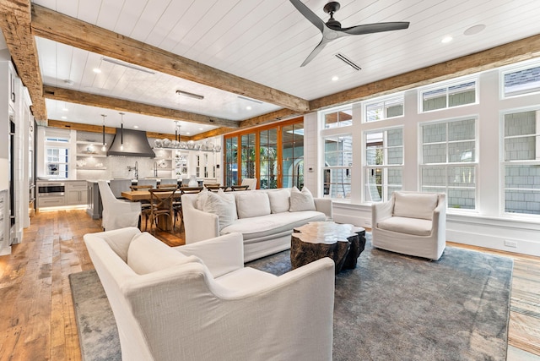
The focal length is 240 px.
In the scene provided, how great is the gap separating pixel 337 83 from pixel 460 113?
2151 millimetres

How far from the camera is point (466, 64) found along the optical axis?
3559 millimetres

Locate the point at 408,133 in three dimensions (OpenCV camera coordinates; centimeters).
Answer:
(269, -92, 469)

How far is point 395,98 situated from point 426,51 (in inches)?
62.2

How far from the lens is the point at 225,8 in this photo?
8.33 feet

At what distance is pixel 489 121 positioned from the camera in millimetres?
3852

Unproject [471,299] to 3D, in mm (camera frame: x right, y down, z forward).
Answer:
(1853, 1096, 2229)

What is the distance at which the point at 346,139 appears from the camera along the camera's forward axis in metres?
5.81

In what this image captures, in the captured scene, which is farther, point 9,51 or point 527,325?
point 9,51

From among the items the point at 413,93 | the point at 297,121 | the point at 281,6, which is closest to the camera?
the point at 281,6

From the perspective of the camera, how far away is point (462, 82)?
165 inches

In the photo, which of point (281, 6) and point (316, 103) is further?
point (316, 103)

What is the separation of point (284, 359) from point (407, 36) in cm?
370

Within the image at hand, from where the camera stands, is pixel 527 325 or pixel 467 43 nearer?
pixel 527 325

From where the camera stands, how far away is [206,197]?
327 centimetres

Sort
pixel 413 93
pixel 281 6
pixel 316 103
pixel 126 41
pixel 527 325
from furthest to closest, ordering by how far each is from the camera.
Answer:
pixel 316 103 > pixel 413 93 > pixel 126 41 > pixel 281 6 > pixel 527 325

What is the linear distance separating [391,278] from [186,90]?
16.2 ft

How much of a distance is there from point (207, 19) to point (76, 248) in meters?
3.78

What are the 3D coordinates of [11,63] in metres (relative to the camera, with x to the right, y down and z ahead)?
(-3.85, -1.73, 3.61)

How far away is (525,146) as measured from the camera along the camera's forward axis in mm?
3689

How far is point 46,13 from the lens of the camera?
2.49m

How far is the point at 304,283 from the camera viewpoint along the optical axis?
1.13m

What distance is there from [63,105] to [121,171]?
12.7ft
